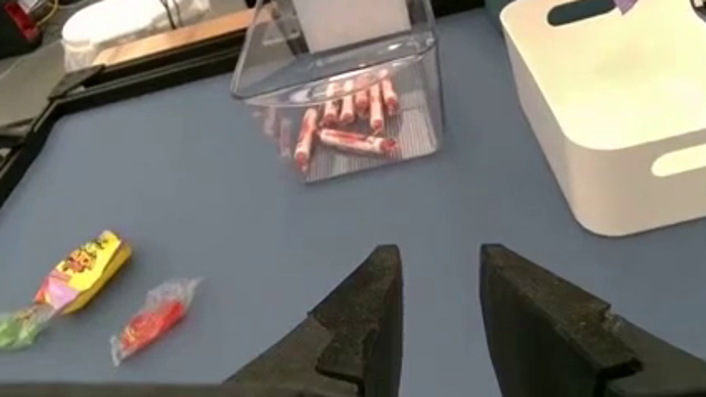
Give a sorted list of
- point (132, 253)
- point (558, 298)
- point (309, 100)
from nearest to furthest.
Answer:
point (558, 298)
point (309, 100)
point (132, 253)

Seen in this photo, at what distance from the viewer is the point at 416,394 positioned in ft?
0.981

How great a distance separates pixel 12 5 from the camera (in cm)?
357.2

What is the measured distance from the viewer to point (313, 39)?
58.5 centimetres

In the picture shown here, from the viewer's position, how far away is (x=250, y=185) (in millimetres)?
482

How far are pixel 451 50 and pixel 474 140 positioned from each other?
15.4cm

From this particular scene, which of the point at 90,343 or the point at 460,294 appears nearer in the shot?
the point at 460,294

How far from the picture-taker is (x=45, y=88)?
3199 mm

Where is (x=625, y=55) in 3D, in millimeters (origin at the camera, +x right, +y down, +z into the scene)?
(222, -116, 420)

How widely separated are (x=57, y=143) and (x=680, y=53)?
0.655 m

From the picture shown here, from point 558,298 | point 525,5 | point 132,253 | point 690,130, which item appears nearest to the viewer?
point 558,298

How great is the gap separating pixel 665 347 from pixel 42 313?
0.455 meters

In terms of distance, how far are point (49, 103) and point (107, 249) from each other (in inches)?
14.28

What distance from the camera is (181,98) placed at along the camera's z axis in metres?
0.645

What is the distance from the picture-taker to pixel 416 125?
0.415 m

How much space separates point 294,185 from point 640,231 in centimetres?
26.9

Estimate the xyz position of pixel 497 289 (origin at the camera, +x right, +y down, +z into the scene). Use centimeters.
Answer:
(2.5, 1.5, 9.0)

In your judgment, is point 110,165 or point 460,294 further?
point 110,165

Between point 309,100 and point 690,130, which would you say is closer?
point 690,130

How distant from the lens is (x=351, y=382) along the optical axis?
6.1 cm

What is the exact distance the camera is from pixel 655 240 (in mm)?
319

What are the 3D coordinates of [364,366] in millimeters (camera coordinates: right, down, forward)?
(2, 21, 67)

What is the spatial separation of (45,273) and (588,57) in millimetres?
495
